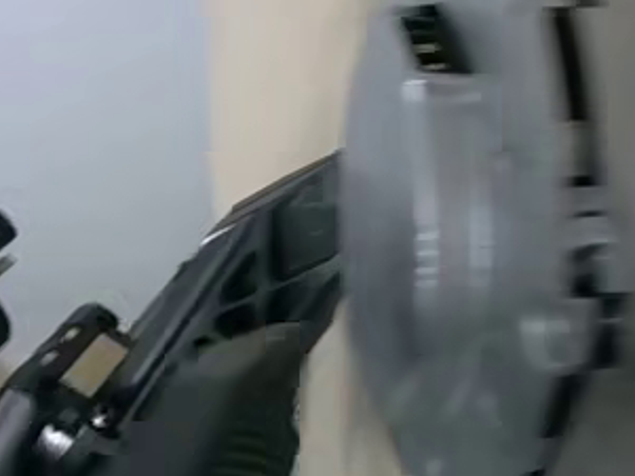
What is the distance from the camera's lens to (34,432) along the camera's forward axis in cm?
17.6

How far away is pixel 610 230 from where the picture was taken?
0.226 ft

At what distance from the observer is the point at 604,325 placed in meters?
0.07

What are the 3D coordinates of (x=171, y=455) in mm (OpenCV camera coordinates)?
(-12, 18, 71)

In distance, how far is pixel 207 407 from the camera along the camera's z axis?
7.6cm

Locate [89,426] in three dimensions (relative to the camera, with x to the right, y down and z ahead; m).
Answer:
(-0.045, 0.038, 0.173)

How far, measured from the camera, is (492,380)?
8.7cm

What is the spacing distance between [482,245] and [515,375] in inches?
0.58

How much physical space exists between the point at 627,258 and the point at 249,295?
3.95 inches

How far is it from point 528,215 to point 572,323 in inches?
0.44

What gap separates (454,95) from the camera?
0.09 metres

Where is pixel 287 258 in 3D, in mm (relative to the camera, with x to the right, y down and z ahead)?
(-5, 4, 157)

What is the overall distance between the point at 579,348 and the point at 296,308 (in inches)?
3.78

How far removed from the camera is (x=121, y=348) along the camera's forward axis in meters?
0.18

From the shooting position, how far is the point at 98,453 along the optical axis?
0.569 feet

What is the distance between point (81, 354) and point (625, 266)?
0.456ft

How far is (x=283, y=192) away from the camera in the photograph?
152 millimetres
